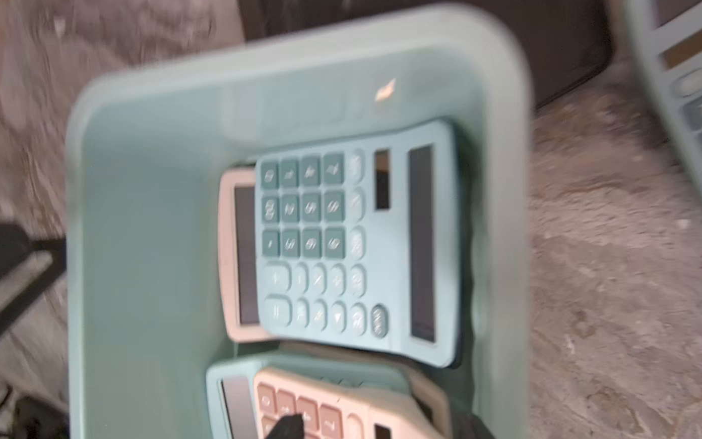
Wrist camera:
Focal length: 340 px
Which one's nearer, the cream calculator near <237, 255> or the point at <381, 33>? point at <381, 33>
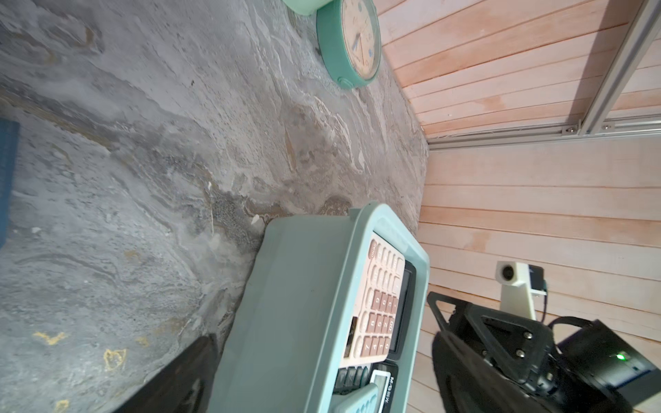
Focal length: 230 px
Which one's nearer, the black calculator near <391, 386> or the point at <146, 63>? point at <146, 63>
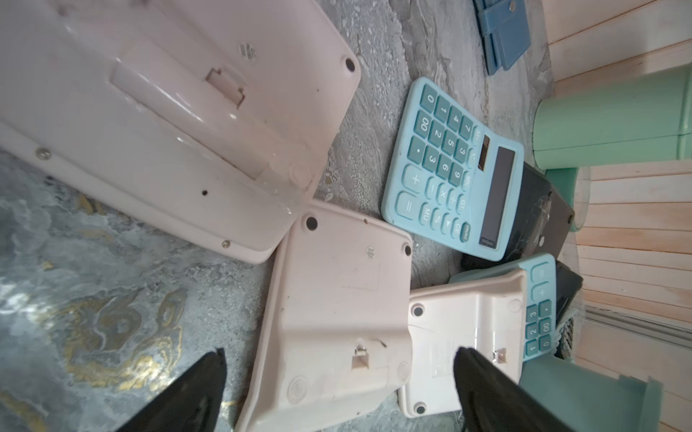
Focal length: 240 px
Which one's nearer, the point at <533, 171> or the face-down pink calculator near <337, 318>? face-down pink calculator near <337, 318>
